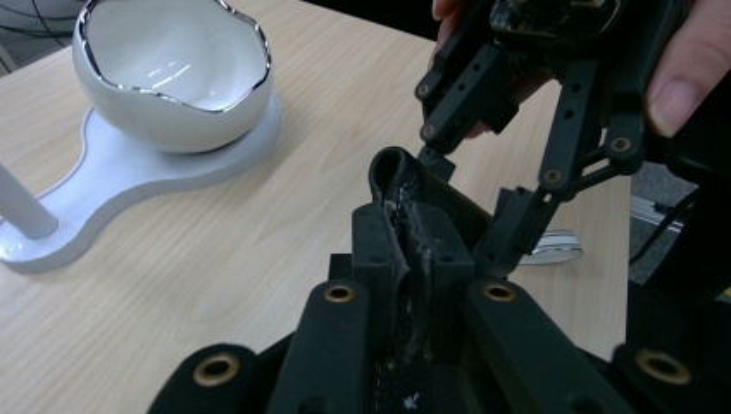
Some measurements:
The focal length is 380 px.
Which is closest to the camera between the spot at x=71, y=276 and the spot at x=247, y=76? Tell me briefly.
Going with the spot at x=71, y=276.
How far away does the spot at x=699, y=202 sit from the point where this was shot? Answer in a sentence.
It's roughly 35.9 cm from the lens.
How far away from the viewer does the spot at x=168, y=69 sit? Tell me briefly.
Depth: 32.0 cm.
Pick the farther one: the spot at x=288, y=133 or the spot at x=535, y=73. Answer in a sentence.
The spot at x=288, y=133 is the farther one.
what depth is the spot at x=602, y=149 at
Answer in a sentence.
The spot at x=602, y=149 sits about 12.8 cm away.
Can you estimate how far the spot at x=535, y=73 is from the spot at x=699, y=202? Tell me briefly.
Straight line: 31.3 cm.
